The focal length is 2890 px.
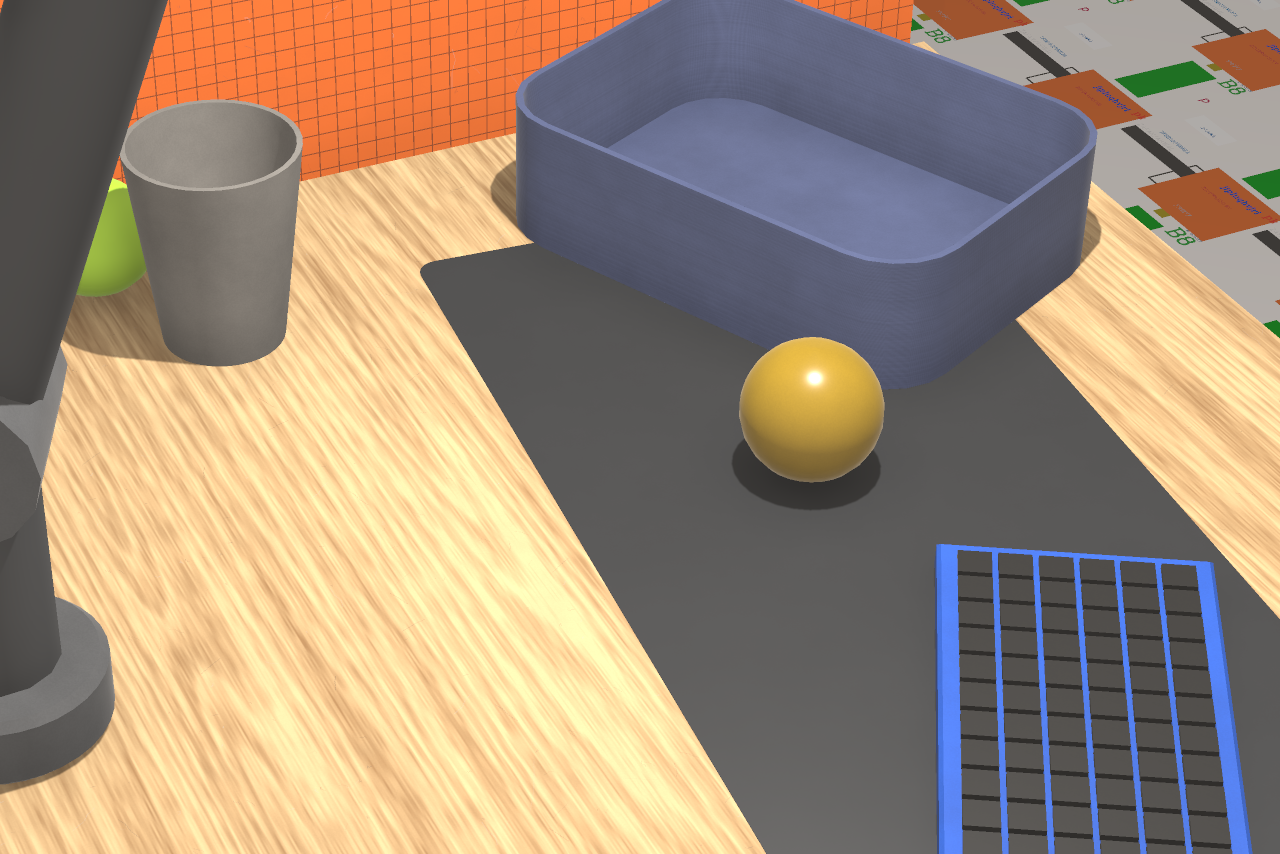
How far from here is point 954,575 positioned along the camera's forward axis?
134.3cm

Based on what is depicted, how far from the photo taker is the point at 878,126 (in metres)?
1.674

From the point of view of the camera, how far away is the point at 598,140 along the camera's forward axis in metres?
1.668

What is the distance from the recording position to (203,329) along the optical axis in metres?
1.477

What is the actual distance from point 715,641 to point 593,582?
0.230 ft

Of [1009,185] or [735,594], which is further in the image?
[1009,185]

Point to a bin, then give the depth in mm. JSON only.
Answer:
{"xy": [812, 165], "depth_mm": 1668}

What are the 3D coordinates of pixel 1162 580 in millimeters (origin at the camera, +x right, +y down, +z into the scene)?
(243, 71, 1342)

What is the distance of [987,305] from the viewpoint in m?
1.512

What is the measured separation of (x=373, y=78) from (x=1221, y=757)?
0.682m

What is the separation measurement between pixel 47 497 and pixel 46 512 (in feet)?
0.040

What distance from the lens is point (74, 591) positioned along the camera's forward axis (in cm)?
134.1

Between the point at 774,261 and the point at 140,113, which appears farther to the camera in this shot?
the point at 140,113

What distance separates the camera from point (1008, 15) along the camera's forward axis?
11.269 feet

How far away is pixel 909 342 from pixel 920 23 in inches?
78.57

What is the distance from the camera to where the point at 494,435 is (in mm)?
1449

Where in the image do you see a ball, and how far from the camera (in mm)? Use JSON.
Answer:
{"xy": [811, 409], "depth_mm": 1376}

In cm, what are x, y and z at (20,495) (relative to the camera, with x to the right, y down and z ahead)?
(-24.7, 2.7, 115.0)

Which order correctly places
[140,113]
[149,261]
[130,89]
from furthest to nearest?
1. [140,113]
2. [149,261]
3. [130,89]
